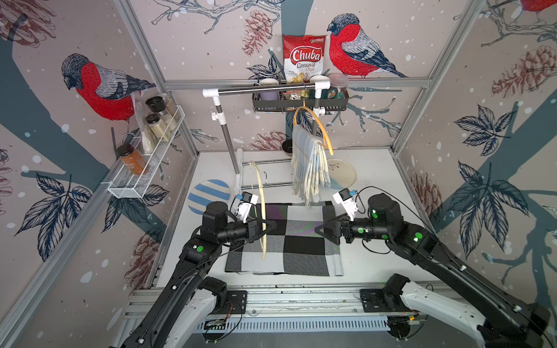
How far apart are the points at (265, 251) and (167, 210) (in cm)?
59.3
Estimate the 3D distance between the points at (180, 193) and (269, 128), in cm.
59.0
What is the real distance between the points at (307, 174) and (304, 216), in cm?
24.9
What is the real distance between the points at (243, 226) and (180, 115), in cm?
61.8
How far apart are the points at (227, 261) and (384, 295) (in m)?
0.566
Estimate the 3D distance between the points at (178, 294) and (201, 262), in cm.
7.6
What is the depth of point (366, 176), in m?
1.118
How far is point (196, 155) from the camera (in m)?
1.262
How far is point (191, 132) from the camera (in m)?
1.177
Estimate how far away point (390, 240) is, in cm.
51.8
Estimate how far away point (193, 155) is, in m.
1.260
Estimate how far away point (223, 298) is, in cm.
66.6
